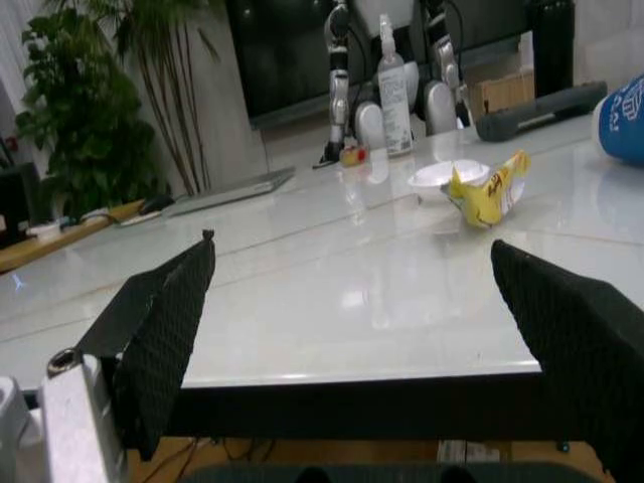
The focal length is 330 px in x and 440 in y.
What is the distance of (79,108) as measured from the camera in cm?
238.8

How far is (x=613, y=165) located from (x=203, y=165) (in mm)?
2665

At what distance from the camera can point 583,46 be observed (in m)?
1.556

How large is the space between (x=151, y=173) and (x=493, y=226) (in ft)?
10.090

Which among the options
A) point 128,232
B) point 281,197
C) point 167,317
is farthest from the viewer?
point 128,232

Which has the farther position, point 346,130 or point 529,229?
point 346,130

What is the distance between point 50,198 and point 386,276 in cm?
310.7

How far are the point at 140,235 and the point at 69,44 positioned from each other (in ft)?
7.287

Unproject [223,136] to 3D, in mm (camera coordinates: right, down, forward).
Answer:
(-790, -681, 2748)

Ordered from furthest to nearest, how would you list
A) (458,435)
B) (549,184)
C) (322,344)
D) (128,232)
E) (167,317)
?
(128,232)
(549,184)
(322,344)
(458,435)
(167,317)

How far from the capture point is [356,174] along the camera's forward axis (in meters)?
0.665

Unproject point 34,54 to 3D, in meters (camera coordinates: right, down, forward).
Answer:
(-2.003, -1.005, 2.291)

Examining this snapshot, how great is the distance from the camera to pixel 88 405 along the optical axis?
0.200 feet

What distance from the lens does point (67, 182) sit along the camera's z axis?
8.013ft

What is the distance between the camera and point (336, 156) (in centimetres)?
106.3

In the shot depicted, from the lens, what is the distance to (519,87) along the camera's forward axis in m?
1.896

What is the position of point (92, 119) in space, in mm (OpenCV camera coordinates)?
(-1699, -705, 2436)

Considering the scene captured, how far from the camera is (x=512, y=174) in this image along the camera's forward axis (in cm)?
28.2

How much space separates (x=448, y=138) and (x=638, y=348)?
29.88 inches

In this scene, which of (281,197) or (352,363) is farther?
(281,197)

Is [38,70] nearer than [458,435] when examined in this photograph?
No

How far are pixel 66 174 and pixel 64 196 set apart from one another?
16.2cm

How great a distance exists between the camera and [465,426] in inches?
6.89
